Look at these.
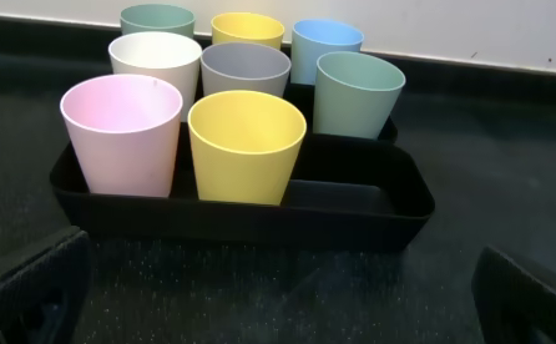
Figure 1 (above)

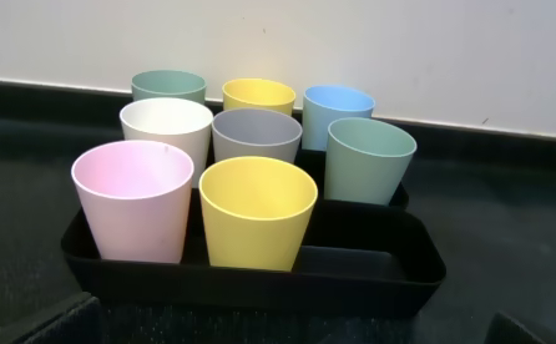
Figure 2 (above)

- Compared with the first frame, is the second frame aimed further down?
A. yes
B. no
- B
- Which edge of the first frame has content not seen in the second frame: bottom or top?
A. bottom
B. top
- A
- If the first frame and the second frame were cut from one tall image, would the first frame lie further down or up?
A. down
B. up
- A
